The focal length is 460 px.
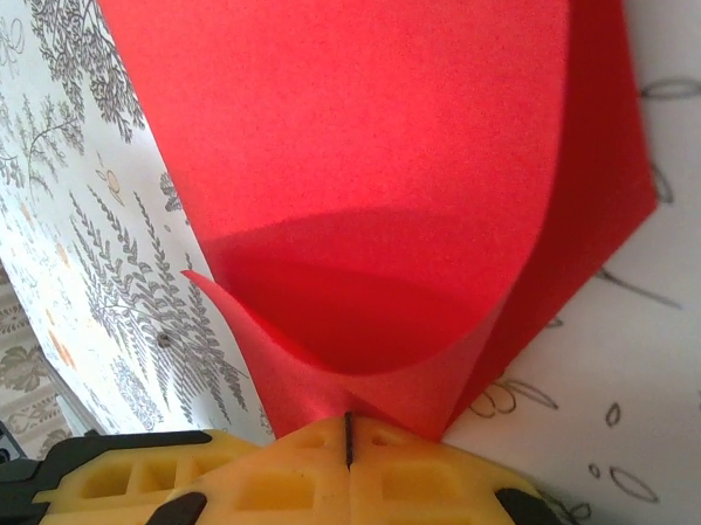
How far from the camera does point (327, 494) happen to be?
0.203ft

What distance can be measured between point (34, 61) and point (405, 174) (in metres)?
0.157

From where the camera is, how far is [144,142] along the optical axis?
0.115 meters

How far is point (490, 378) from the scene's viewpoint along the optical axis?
64mm

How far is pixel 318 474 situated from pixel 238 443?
60 mm

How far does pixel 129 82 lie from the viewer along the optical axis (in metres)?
0.108

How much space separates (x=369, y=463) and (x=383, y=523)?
1.5 cm

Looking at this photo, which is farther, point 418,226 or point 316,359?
point 316,359

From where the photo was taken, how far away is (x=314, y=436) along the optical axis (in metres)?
0.080

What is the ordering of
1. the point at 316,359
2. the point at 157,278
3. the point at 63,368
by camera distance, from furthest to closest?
the point at 63,368 → the point at 157,278 → the point at 316,359

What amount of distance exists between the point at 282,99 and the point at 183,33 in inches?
1.17

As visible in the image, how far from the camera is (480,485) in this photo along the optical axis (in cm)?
6.3

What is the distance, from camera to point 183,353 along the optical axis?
0.158 m

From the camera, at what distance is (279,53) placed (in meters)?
0.070

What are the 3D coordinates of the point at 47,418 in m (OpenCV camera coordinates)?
(-0.430, 0.220, 0.633)

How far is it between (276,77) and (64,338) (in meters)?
0.368

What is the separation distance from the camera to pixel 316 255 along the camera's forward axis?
8.2 centimetres

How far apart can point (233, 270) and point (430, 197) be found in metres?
0.060

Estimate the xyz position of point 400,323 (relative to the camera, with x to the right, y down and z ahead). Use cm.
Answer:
(0.8, 1.0, 7.3)

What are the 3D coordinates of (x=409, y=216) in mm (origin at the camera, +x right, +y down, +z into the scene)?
(8, -6, 64)

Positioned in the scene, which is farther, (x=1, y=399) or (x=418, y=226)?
(x=1, y=399)

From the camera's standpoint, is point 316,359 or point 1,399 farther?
point 1,399

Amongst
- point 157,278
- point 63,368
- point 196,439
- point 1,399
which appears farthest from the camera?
point 1,399
